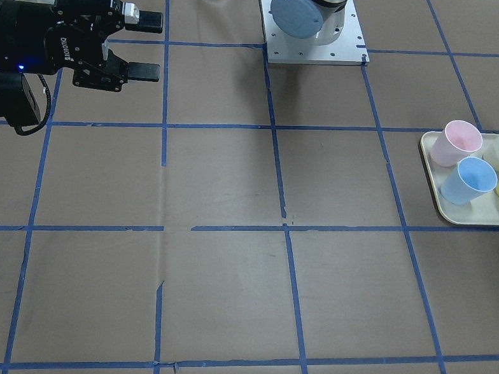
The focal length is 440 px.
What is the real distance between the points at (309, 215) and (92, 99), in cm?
53.3
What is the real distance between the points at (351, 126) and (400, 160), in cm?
12.6
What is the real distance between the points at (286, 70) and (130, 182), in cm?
46.6
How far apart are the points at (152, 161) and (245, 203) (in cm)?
21.1
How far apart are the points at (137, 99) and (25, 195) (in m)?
0.32
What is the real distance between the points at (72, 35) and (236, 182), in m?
0.52
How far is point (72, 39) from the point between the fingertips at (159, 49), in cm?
9.4
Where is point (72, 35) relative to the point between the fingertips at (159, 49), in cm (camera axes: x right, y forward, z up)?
-8.6, -3.9, 0.5
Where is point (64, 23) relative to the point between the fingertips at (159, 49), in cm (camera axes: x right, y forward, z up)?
-9.2, -5.0, 1.4
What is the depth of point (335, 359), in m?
0.75
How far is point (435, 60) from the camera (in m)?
1.10
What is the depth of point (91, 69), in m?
0.51
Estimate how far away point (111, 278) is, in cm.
79.9
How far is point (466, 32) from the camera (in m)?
1.16
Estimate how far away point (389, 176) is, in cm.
93.7
